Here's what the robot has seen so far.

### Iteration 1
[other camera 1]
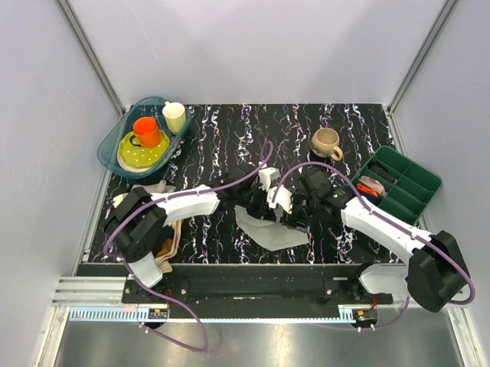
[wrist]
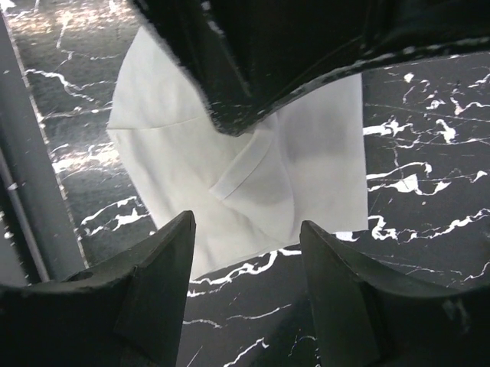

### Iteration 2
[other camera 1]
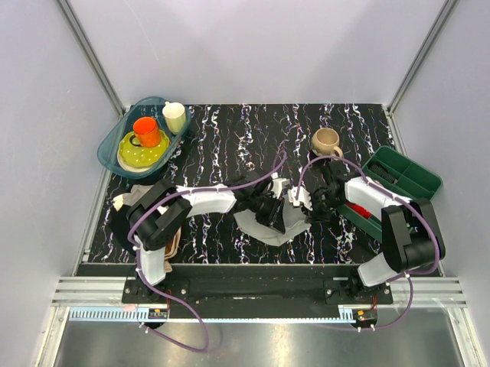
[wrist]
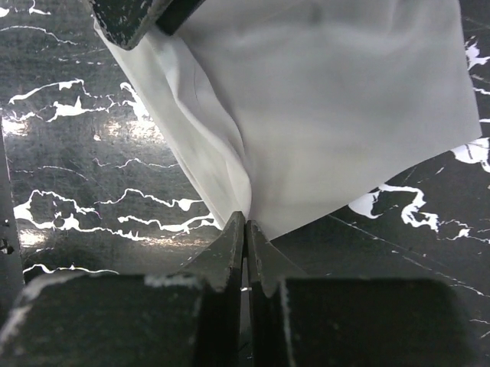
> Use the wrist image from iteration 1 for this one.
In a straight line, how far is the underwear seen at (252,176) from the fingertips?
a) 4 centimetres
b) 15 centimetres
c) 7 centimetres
c
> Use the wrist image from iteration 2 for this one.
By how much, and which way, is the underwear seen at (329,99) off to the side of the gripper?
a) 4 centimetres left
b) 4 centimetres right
b
